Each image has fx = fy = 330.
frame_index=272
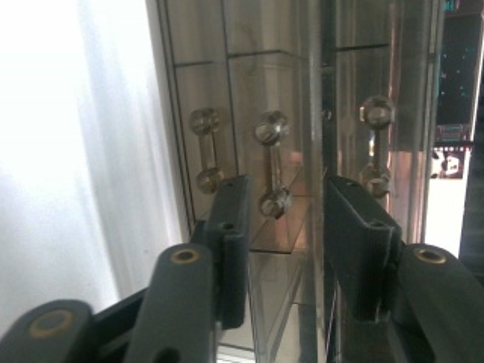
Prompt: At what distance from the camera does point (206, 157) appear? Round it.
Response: ~13 centimetres.

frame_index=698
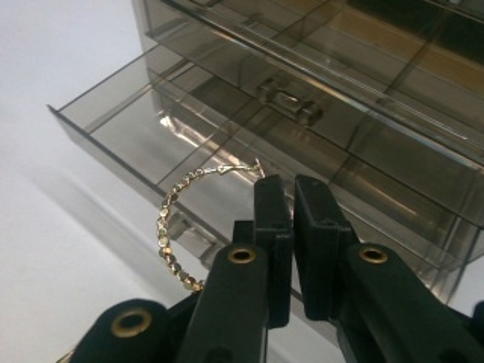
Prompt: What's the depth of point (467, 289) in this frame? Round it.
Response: ~20 centimetres.

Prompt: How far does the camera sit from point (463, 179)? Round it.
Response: ~14 centimetres.

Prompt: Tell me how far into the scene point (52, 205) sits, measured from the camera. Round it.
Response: ~22 centimetres.

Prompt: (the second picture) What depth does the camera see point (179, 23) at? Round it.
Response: ~19 centimetres.

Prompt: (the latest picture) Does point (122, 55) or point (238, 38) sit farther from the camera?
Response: Point (122, 55).

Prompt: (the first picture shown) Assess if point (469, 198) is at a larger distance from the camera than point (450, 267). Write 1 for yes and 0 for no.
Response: 1

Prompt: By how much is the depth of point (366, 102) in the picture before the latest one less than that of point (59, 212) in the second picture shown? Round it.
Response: 10 centimetres.

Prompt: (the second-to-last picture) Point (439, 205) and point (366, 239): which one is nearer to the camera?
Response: Point (366, 239).

